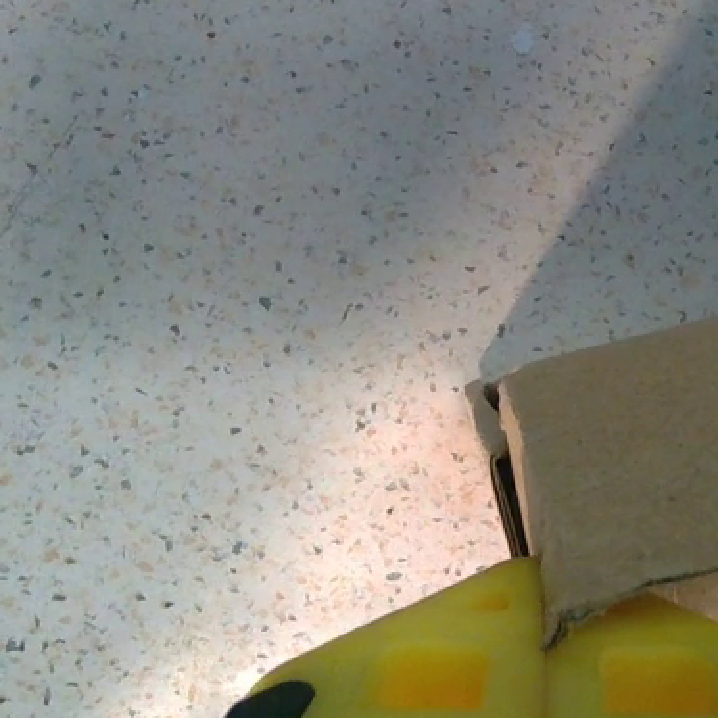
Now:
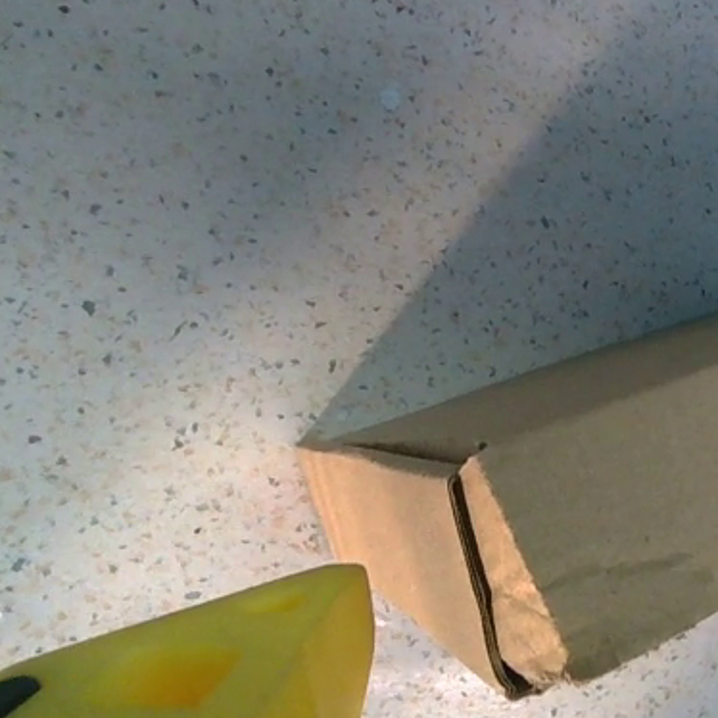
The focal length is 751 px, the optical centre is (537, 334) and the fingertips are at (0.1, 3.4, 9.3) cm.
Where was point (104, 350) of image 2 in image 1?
[283, 341]
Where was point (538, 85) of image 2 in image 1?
out of view
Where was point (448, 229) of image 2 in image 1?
[606, 166]
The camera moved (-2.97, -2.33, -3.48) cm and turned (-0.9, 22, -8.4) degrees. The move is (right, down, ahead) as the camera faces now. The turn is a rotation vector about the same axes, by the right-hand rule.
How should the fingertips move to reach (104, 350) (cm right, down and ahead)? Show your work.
Match in image 1: (283, 341)
Lens distortion: small
Corrected for the turn = (283, 341) rotated by (0.9, -22, 8.4) degrees = (-104, 258)
Disparity in x = -104 - 104 = -208 px
Pixels from centre = -104 - 537 = -641 px
Depth = (focal length * move right - pixels from centre * move ahead) / disparity = (751 * (-2.97) - (-641) * (-3.48)) / (-208) = (-2230.47 - 2230.68) / (-208) = -4461.15 / (-208) = 21.4 cm
Right of the camera: about -12.5 cm
Down from the camera: about 0.4 cm
Offset = (right, down, depth) - fingertips = (-12.5, 0.4, 21.4) - (0.1, 3.4, 9.3) = (-12.6, -3.0, 12.1) cm
Between the fingers? no
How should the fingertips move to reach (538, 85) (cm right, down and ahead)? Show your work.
Match in image 1: out of view, so can't triangulate
Estimated depth: about 28.7 cm
Right of the camera = (x - centre x) * depth / focal length = (538 - 537) * 28.7 / 751 = 0.0 cm
Down from the camera = (y - centre y) * depth / focal length = (85 - 334) * 28.7 / 751 = -9.5 cm
Offset = (right, down, depth) - fingertips = (0.0, -9.5, 28.7) - (0.1, 3.4, 9.3) = (-0.1, -12.9, 19.4) cm
Between the fingers? no
